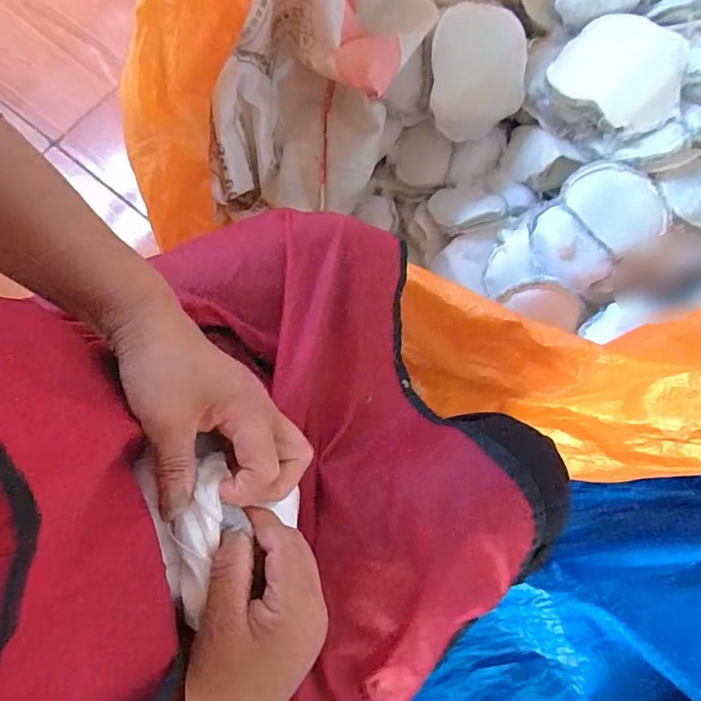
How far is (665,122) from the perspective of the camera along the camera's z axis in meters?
0.666

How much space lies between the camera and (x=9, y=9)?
3.582ft

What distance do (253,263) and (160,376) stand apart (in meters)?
0.204

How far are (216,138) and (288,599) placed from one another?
2.070ft

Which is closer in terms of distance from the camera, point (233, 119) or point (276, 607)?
point (276, 607)

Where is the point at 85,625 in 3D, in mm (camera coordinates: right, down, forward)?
(-109, 113, 208)

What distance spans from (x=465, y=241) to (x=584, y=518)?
46.7 centimetres

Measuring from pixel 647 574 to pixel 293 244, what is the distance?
0.710m

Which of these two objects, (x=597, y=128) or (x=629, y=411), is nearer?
(x=629, y=411)

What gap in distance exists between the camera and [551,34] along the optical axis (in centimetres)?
76.6

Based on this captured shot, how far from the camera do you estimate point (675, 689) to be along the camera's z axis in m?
0.691

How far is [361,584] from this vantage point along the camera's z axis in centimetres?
36.6

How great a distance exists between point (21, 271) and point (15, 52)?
1172 mm

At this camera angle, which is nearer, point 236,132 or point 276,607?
point 276,607

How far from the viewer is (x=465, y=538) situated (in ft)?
1.220

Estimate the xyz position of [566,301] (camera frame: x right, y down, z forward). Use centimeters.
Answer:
(27.6, -6.3, 64.4)

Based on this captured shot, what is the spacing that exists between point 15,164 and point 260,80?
0.506m

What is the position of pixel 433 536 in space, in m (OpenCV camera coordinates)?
(0.062, 0.138, 0.376)

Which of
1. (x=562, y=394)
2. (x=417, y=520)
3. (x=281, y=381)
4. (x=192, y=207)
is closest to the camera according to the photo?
(x=417, y=520)

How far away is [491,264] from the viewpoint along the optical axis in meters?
0.700

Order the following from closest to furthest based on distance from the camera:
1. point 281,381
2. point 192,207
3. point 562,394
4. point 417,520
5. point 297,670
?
point 297,670 < point 417,520 < point 281,381 < point 562,394 < point 192,207

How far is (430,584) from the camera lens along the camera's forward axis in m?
0.362

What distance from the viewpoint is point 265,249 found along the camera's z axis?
474mm
